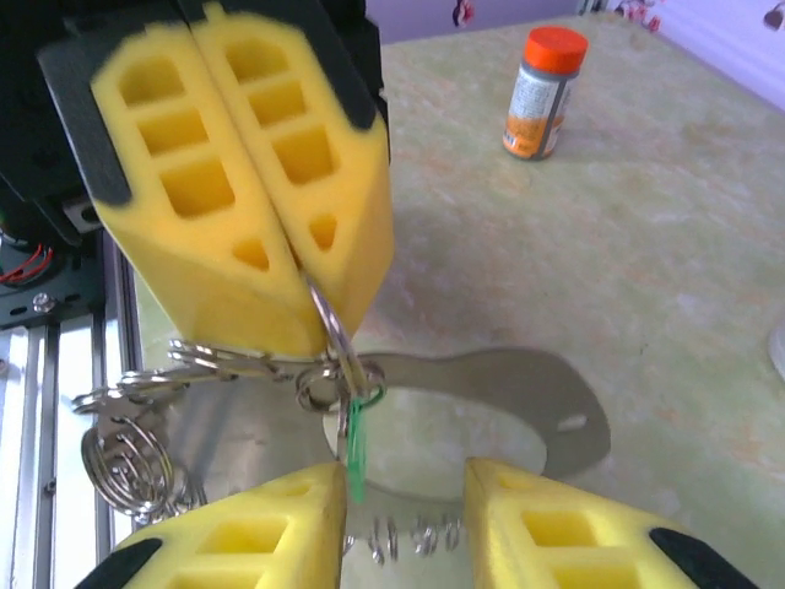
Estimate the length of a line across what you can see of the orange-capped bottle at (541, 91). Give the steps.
Actual span ≈ 4.9 cm
Endpoints: (516, 83), (568, 101)
Span in the image = sqrt((568 - 516)^2 + (101 - 83)^2) = 55 px
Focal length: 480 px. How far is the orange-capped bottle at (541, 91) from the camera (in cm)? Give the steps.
Depth = focal length * actual span / span in the image = 480 * 4.9 / 55 = 42.8 cm
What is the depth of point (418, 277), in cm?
37.8
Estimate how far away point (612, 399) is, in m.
0.319
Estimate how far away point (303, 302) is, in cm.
7.3
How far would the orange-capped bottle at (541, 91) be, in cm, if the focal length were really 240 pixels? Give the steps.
Depth = focal length * actual span / span in the image = 240 * 4.9 / 55 = 21.4 cm
